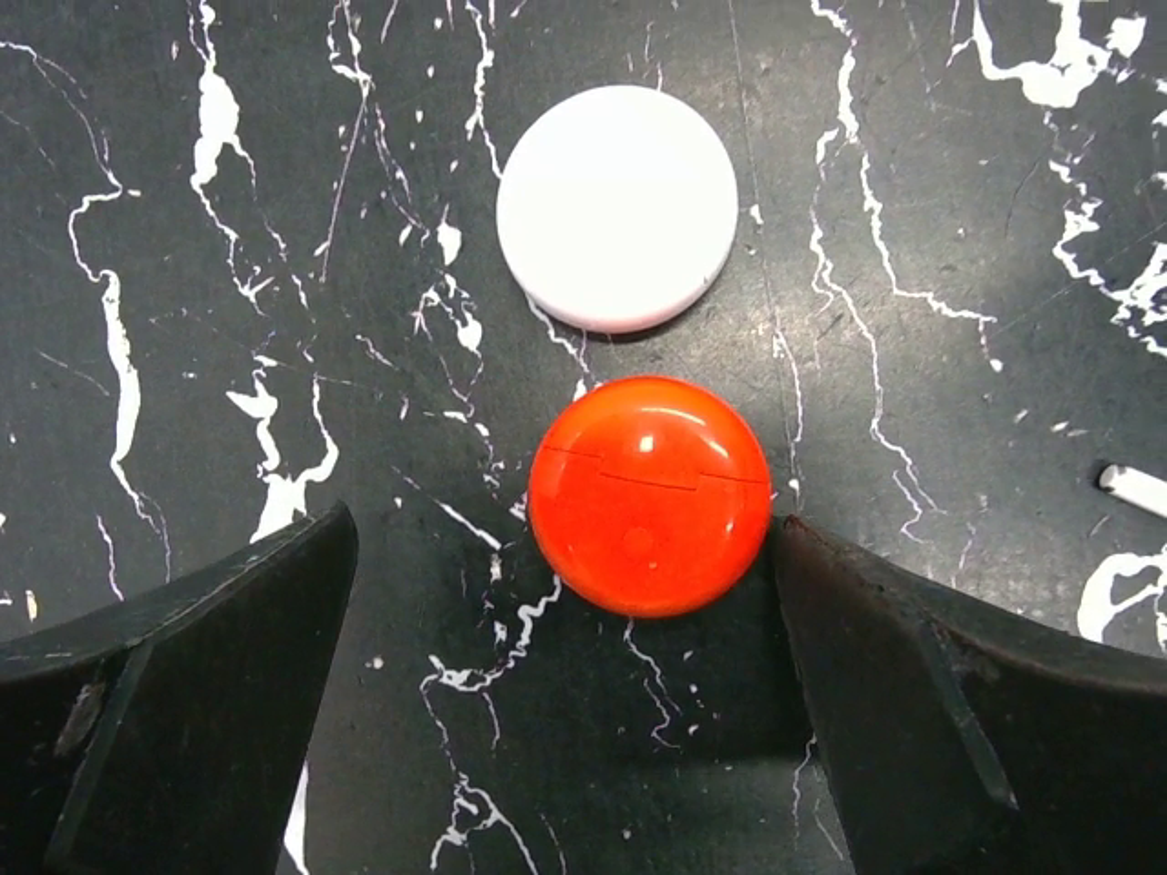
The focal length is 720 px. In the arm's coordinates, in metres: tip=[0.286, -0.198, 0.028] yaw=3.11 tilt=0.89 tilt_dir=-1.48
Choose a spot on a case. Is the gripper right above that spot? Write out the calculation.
Case: pixel (650, 494)
Spot straight below the gripper: (561, 533)
Gap right in the image ≈ 0.019 m
Gap up in the image ≈ 0.009 m
Image right, in the arm's axes = (cos(yaw), sin(yaw)) = (cos(3.11), sin(3.11)) = (-1.000, 0.032)
Image up, in the arm's axes = (-sin(yaw), cos(yaw)) = (-0.032, -1.000)
Move = gap right × image right + gap up × image up = 0.019 × (-1.000, 0.032) + 0.009 × (-0.032, -1.000) = (-0.019, -0.008) m
Target = tip + move = (0.286, -0.198) + (-0.019, -0.008) = (0.267, -0.206) m
Distance to move = √((-0.019)² + (-0.008)²) = 0.021 m
Lined up (within 0.02 m)? 0.021 ≥ 0.02, so no
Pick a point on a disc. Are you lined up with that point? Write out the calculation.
Disc: pixel (617, 208)
Spot straight below the gripper: (561, 533)
Gap right in the image ≈ 0.012 m
Gap up in the image ≈ 0.066 m
Image right, in the arm's axes = (cos(yaw), sin(yaw)) = (cos(3.11), sin(3.11)) = (-1.000, 0.032)
Image up, in the arm's axes = (-sin(yaw), cos(yaw)) = (-0.032, -1.000)
Move = gap right × image right + gap up × image up = 0.012 × (-1.000, 0.032) + 0.066 × (-0.032, -1.000) = (-0.014, -0.066) m
Target = tip + move = (0.286, -0.198) + (-0.014, -0.066) = (0.272, -0.264) m
Distance to move = √((-0.014)² + (-0.066)²) = 0.067 m
Lined up (within 0.02 m)? 0.067 ≥ 0.02, so no
